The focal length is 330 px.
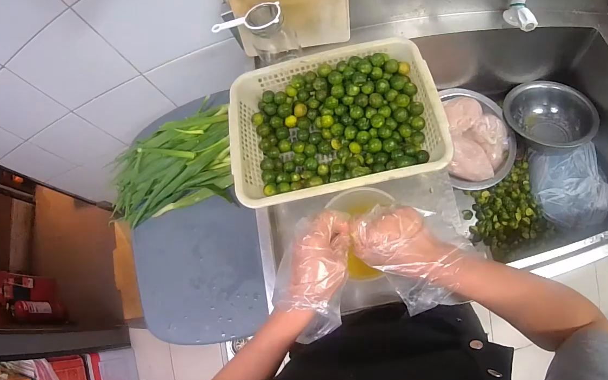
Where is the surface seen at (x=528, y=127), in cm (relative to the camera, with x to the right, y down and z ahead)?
(69.4, -20.3, 84.9)

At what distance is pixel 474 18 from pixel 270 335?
2.625 feet

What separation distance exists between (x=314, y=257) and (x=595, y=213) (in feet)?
2.846

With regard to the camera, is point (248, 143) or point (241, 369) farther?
point (248, 143)

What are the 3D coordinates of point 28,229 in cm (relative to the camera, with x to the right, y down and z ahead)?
(-209.4, 26.4, 185.6)

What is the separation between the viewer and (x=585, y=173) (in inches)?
29.08

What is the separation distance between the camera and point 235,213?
76.2 cm

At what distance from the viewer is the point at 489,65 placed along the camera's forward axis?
84.9cm

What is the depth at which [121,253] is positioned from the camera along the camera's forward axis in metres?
1.542

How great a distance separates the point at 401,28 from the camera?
0.691m

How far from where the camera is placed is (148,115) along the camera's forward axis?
1.070 meters

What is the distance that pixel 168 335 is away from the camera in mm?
714

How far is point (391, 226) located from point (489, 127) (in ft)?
2.077

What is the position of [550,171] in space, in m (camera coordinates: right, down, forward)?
(0.710, -0.064, 0.770)

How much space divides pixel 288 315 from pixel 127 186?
0.678 metres

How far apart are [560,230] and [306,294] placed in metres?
0.831

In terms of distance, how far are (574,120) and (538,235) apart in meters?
0.376

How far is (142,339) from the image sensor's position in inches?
59.71

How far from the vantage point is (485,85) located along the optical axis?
2.869 feet
